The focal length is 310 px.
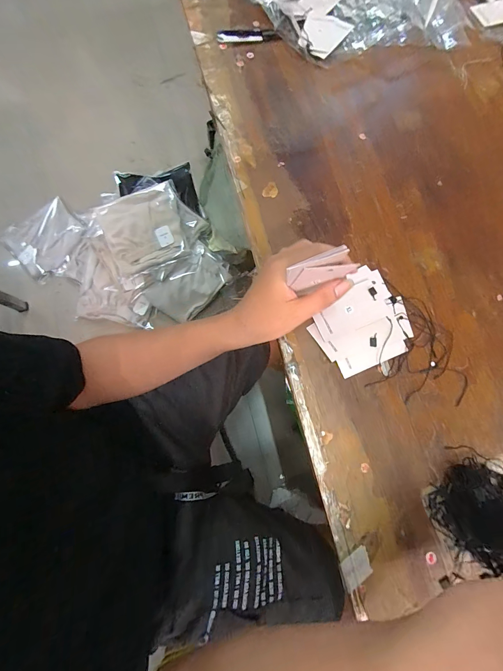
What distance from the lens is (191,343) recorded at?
33.2cm

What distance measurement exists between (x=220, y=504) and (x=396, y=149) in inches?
22.63

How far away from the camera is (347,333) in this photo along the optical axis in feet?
1.15

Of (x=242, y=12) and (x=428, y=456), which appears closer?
(x=428, y=456)

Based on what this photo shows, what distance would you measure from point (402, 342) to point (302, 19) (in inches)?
20.54

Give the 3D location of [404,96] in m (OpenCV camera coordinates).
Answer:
(0.232, -0.361, 0.445)

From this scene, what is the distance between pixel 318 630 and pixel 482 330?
34.5cm

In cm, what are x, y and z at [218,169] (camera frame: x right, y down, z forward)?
(-9.6, -48.4, 88.7)

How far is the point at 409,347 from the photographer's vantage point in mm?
357

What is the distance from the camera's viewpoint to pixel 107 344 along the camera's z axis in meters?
0.37

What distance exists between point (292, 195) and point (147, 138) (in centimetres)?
154.7

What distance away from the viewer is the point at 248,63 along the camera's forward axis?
1.515ft

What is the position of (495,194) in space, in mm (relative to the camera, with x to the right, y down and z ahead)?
(330, -191, 402)

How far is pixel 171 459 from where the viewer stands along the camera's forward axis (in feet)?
1.55

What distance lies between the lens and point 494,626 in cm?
20.0

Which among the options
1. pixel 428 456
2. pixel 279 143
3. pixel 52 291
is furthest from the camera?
pixel 52 291

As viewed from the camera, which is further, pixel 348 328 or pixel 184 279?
pixel 184 279

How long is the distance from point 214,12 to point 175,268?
0.69 m

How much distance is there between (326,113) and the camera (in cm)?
44.5

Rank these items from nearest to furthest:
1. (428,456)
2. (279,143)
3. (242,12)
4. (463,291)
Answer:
1. (428,456)
2. (463,291)
3. (279,143)
4. (242,12)

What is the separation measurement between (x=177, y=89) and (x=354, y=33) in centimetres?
121.5

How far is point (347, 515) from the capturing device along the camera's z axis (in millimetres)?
324
